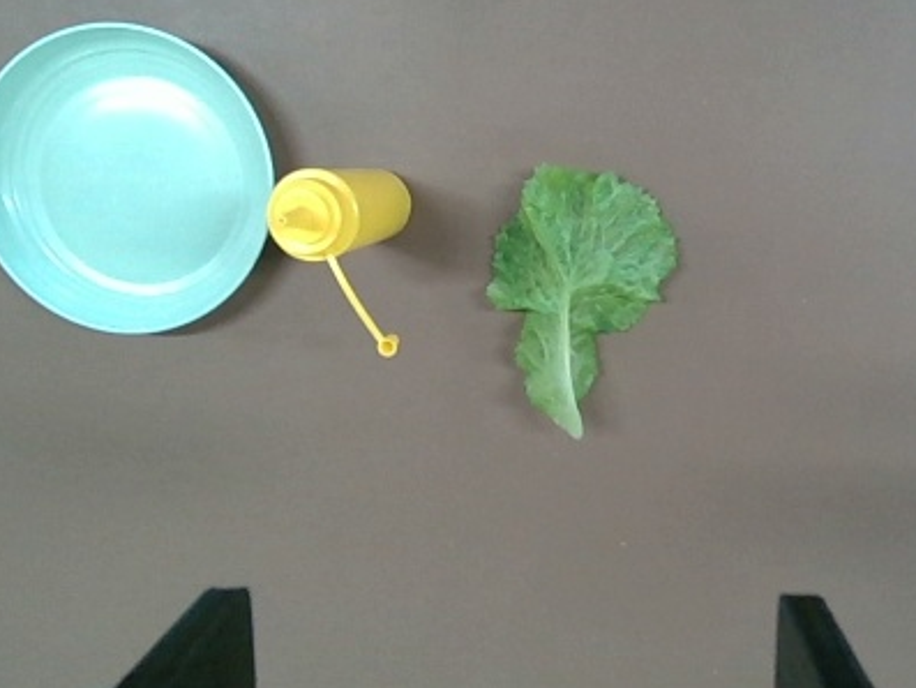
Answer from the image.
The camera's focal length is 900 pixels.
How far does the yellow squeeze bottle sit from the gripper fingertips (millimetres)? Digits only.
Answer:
324
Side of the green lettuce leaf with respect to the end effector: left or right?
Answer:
right
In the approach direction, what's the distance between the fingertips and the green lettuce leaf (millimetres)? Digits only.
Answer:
421
